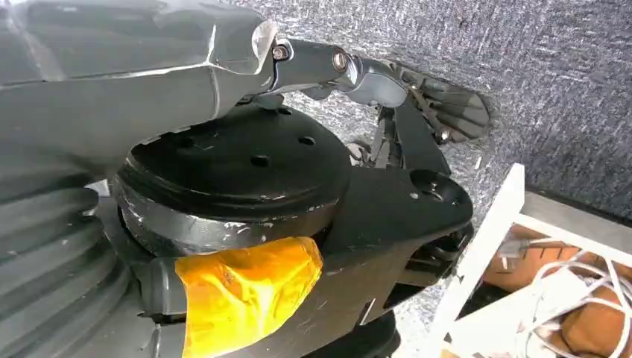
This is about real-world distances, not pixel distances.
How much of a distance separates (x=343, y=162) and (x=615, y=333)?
0.779 ft

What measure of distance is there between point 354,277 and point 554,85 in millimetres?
207

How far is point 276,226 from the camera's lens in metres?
0.061

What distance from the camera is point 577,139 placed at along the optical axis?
0.211 meters

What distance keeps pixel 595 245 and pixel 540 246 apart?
0.140 ft

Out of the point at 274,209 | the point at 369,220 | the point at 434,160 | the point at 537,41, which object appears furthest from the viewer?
the point at 537,41

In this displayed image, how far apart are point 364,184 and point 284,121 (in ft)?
0.123

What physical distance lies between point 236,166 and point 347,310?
5.9 centimetres

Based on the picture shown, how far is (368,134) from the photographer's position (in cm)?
28.0

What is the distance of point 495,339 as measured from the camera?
219 millimetres

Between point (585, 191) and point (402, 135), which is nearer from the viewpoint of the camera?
point (402, 135)

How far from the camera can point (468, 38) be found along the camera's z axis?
0.217 meters

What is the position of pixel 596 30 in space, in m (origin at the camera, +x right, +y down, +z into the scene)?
(0.163, -0.089, 0.187)

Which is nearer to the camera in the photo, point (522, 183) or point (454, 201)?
point (454, 201)

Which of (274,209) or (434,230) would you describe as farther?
(434,230)

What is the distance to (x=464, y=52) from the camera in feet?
0.724

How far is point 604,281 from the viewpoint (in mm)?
192

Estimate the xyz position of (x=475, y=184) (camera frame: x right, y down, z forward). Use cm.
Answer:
(12.1, 0.3, 24.9)

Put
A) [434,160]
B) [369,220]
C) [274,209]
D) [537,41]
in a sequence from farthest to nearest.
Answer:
[537,41], [434,160], [369,220], [274,209]

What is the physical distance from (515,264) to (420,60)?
0.165 metres

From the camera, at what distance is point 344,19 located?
25.2 centimetres

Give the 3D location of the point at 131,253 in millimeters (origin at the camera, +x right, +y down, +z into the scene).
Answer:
(-40, 15, 66)

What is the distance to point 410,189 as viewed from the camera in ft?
0.365
